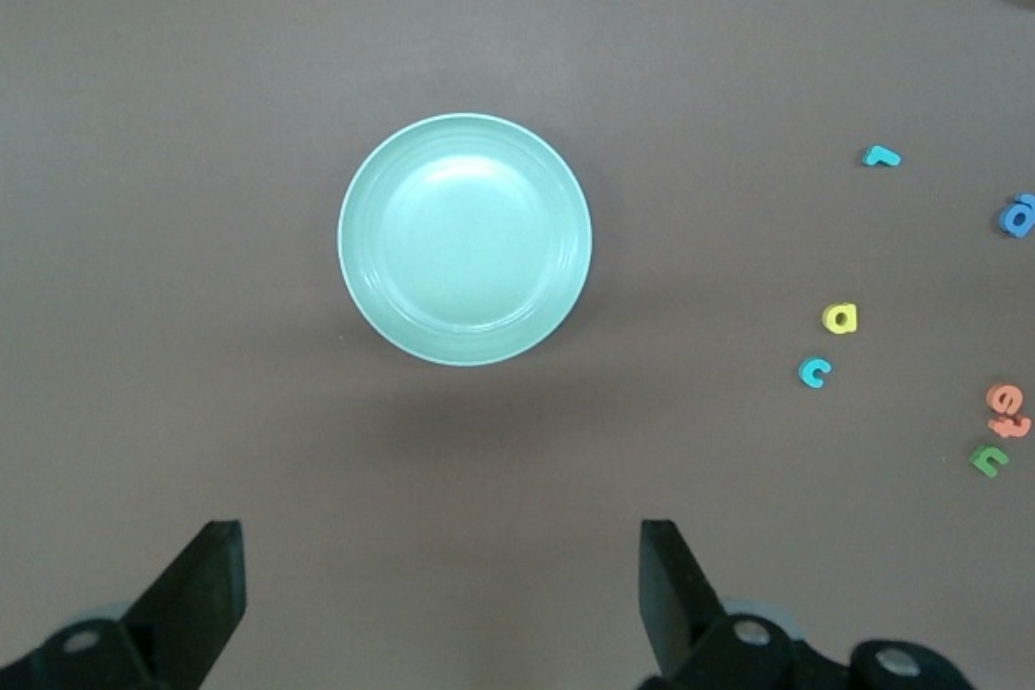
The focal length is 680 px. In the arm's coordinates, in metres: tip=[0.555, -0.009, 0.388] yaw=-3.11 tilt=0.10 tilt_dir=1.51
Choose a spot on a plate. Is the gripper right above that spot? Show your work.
Plate: pixel (464, 225)
Spot straight below the gripper: (477, 266)
Gap right in the image ~ -0.010 m
Gap up in the image ~ 0.033 m
Image right, in the arm's axes = (cos(yaw), sin(yaw)) = (cos(-3.11), sin(-3.11)) = (-1.000, -0.032)
Image up, in the arm's axes = (-sin(yaw), cos(yaw)) = (0.032, -1.000)
Move = gap right * image right + gap up * image up = -0.010 * (-1.000, -0.032) + 0.033 * (0.032, -1.000) = (0.011, -0.033) m
Goal = tip + move = (0.555, -0.009) + (0.011, -0.033) = (0.566, -0.042) m
Distance to move = sqrt(0.011**2 + (-0.033)**2) = 0.035 m
Lined up (within 0.02 m)? 0.035 >= 0.02, so no
